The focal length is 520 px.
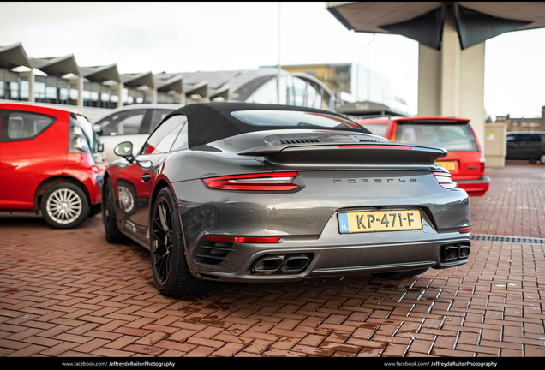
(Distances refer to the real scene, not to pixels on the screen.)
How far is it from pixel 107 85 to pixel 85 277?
4005 cm

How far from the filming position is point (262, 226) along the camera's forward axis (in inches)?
113

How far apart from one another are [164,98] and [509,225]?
4675 cm

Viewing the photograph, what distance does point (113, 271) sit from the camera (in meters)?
4.57

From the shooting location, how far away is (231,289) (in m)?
3.91

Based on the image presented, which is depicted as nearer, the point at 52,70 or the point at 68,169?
the point at 68,169

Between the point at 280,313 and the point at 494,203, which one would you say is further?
the point at 494,203

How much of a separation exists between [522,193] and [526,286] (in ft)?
29.9

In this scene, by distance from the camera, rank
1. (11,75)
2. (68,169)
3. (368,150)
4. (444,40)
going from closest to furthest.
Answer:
(368,150), (68,169), (444,40), (11,75)

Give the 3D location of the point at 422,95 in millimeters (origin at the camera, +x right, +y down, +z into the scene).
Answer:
(6805, -4075, 23562)

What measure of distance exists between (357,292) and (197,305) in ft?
3.96

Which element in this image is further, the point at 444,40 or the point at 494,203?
the point at 444,40

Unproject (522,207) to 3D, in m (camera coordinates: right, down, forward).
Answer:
(4.71, 0.43, 9.77)

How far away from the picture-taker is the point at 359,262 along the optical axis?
3.01 meters

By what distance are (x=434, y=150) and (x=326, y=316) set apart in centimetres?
127

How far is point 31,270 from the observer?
15.0 ft

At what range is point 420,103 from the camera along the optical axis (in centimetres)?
2361

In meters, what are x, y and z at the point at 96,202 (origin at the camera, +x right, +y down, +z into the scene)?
(-2.43, 0.24, 7.14)

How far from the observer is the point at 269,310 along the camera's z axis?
3.41 metres

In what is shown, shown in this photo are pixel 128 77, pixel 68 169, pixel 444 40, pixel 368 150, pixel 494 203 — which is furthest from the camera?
pixel 128 77

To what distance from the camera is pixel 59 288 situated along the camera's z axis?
3.98m

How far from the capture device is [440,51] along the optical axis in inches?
944

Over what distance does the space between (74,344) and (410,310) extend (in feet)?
6.82
